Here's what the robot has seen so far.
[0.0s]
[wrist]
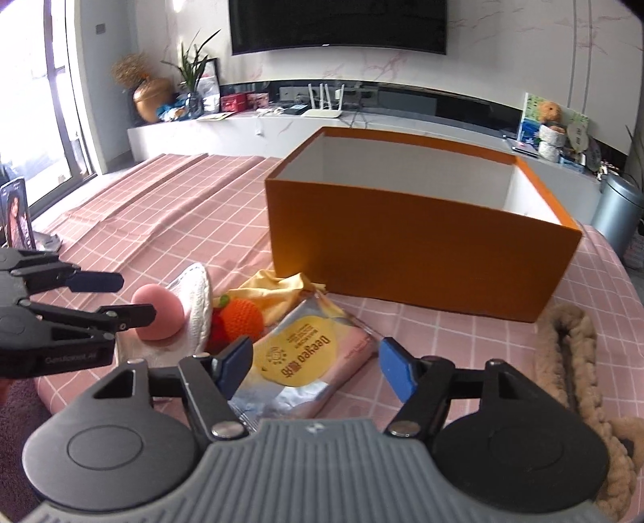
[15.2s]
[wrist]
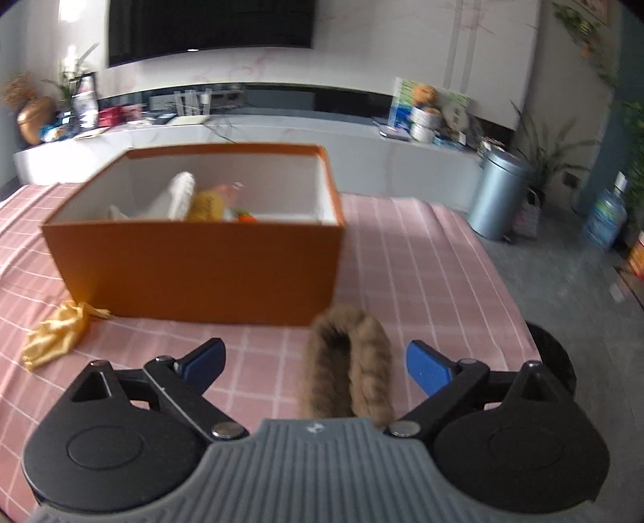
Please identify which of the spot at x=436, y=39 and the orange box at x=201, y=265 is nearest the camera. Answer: the orange box at x=201, y=265
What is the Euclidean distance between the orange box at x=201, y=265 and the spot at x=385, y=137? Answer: ~1.279 m
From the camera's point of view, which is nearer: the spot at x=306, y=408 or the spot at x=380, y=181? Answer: the spot at x=306, y=408
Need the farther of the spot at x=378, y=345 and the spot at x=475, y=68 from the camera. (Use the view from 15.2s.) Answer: the spot at x=475, y=68
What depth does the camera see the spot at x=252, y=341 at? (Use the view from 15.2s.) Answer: ~0.276 m
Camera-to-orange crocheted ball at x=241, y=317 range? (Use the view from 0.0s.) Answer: ~0.239 m
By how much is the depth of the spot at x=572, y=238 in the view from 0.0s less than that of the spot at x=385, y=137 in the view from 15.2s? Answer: 1.088 m
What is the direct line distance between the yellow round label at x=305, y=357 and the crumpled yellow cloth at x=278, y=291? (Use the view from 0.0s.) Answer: ~0.078 m
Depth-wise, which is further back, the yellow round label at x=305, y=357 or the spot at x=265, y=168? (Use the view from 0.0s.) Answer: the spot at x=265, y=168
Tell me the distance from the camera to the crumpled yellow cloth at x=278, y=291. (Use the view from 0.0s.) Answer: ~0.276 m
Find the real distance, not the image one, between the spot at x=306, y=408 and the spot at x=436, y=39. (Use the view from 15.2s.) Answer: ~1.643 m
